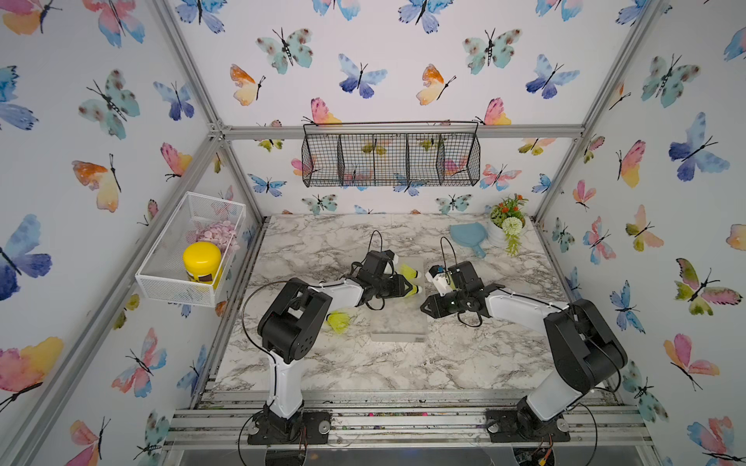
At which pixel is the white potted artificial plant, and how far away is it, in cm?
(508, 219), 101.9 cm
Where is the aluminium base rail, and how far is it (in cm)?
(405, 418), 77.7 cm
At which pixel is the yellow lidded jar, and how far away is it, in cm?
(202, 260), 64.1 cm
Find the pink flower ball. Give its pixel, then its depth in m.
(223, 234), 0.705 m
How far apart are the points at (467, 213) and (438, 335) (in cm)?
57.2
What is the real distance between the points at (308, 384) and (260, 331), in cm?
38.0
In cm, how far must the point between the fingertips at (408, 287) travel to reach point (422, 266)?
9.7
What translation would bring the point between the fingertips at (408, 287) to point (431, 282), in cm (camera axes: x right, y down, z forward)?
6.0, -2.7, -9.7
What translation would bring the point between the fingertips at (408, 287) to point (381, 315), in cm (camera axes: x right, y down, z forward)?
-8.8, 9.0, -1.4
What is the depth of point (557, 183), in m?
1.101
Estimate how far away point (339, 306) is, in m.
0.651
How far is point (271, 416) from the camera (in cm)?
64.1
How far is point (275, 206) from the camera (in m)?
1.220
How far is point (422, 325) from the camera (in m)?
0.936
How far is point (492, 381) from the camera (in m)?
0.828
